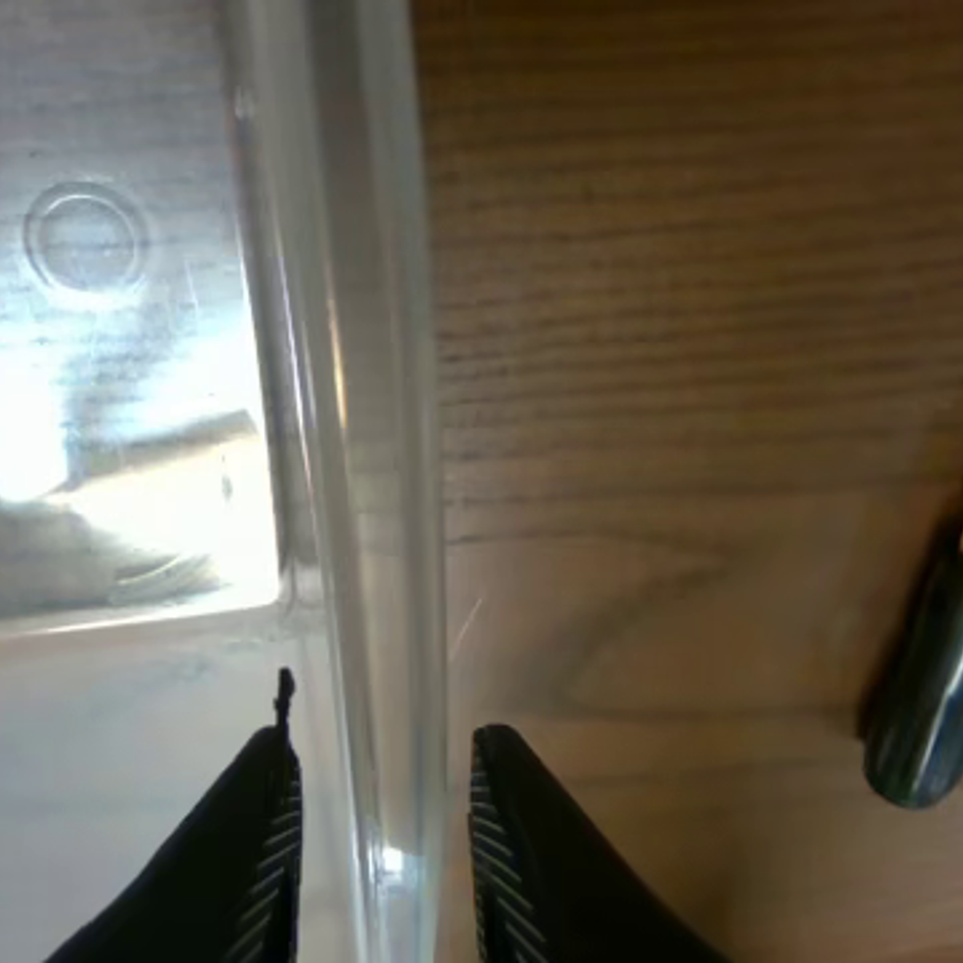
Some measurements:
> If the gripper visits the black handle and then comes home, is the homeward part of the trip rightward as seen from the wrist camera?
no
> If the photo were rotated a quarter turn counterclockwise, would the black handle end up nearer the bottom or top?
top
